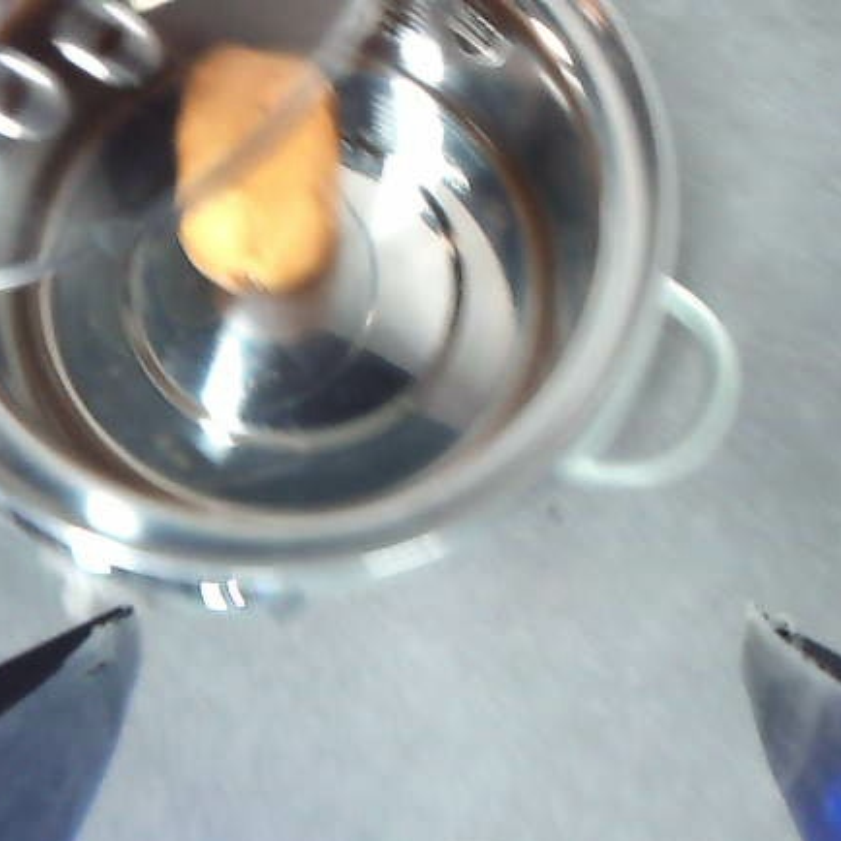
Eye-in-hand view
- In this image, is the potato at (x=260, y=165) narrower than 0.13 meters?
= Yes
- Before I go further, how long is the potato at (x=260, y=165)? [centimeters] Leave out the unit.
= 8.2
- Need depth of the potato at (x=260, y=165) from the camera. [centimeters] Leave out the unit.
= 27.5
